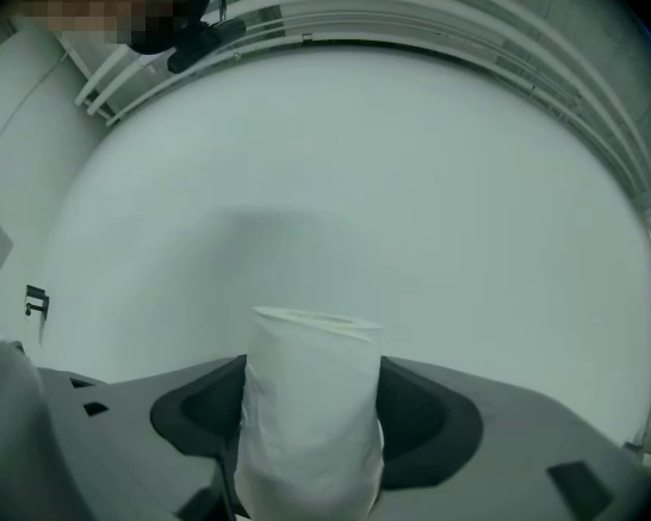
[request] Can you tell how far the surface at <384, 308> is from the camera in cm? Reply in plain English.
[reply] In camera coordinates, the surface at <384, 308> has a depth of 19.1 centimetres.
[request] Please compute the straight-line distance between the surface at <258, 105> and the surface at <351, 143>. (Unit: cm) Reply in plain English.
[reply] As the crow flies, the surface at <258, 105> to the surface at <351, 143> is 25.7 centimetres.
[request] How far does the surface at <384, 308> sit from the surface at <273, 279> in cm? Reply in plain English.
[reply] The segment joining the surface at <273, 279> and the surface at <384, 308> has a length of 13.0 centimetres.
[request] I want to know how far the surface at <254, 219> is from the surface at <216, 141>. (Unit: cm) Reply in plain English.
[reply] The Euclidean distance from the surface at <254, 219> to the surface at <216, 141> measures 22.8 centimetres.
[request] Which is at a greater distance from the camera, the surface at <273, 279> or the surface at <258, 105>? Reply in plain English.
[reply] Of the surface at <273, 279> and the surface at <258, 105>, the camera is farther from the surface at <258, 105>.
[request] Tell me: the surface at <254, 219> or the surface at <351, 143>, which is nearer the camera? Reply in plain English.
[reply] Measured from the camera, the closer of the surface at <254, 219> and the surface at <351, 143> is the surface at <254, 219>.
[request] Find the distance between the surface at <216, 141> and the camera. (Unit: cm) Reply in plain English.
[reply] The depth of the surface at <216, 141> is 28.4 centimetres.
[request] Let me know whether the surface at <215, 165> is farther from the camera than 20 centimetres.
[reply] yes
